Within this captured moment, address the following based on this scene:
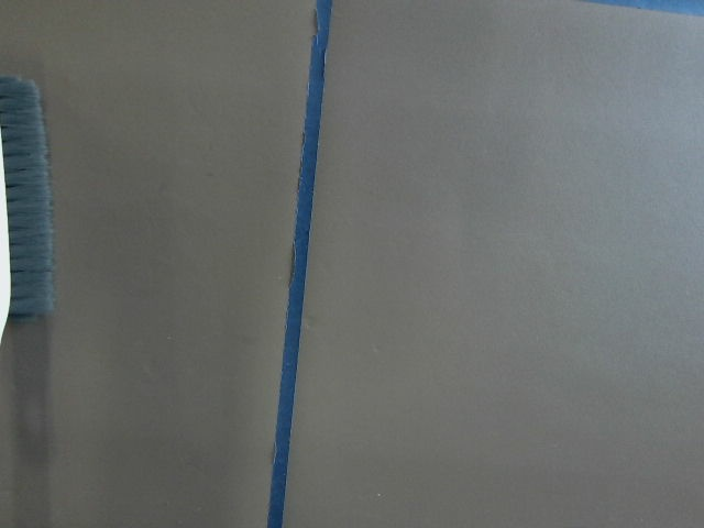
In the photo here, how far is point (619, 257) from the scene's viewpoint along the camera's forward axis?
0.338m

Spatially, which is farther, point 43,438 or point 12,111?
point 43,438

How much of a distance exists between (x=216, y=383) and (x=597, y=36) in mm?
334

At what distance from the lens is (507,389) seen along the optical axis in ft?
1.125

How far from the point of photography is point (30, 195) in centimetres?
31.9

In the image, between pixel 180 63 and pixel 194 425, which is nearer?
pixel 180 63

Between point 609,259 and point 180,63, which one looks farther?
point 609,259

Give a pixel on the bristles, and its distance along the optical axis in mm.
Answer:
[25, 198], 319 mm

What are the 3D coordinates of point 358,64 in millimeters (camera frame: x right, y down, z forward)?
(3, -125, 321)

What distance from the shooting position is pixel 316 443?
342 millimetres

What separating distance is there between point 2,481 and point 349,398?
23.7cm

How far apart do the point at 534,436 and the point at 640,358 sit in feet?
0.294

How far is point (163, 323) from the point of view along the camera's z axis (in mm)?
332

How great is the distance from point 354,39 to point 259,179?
4.21 inches

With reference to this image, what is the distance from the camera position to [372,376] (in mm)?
339

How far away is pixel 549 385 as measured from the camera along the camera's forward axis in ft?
1.128

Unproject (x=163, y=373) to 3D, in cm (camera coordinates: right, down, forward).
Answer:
(-12.5, 7.3, 33.4)

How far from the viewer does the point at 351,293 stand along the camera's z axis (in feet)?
1.095
